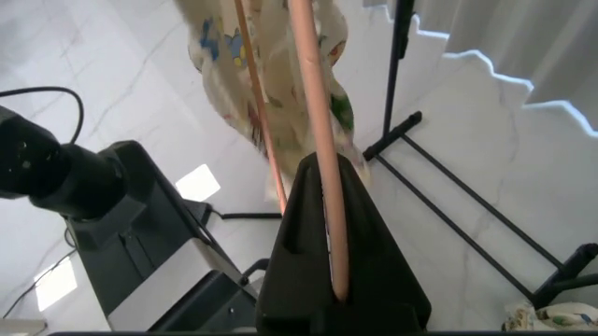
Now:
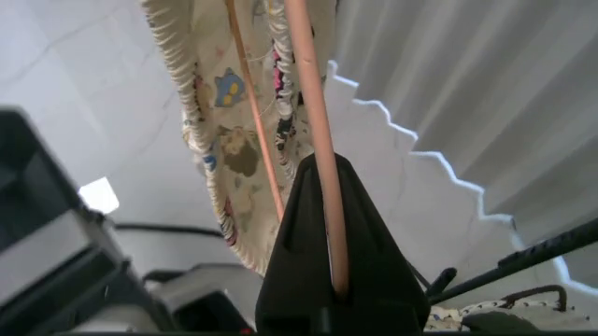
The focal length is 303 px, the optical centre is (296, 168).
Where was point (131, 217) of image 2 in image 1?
[233, 205]
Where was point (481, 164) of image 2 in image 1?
out of view
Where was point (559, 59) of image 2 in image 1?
out of view
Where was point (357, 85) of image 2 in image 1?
[448, 37]
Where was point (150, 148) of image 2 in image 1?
[241, 139]
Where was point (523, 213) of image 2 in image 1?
out of view
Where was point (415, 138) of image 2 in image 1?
[529, 88]
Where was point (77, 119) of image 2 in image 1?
[176, 120]
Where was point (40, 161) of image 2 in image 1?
[160, 189]
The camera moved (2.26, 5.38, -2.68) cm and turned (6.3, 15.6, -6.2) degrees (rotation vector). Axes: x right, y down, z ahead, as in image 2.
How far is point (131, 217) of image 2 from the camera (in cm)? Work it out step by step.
Same point in image 1: (233, 205)
Lens distortion: small
With the camera's turn undone = (233, 205) rotated by (-6.3, -15.6, 6.2) degrees = (131, 233)
Disparity in y = 233 - 217 = 16 px
Pixels from centre = 233 - 168 = 65 px
Depth = (focal length × move down - pixels from centre × move ahead) / disparity = (303 × 5.38 - 65 × (-2.68)) / 16 = (1630.14 - (-174.2)) / 16 = 1804.34 / 16 = 112.8 cm
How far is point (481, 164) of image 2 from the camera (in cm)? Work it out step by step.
Same point in image 1: out of view, so can't triangulate
Depth by eye ≈ 127.3 cm
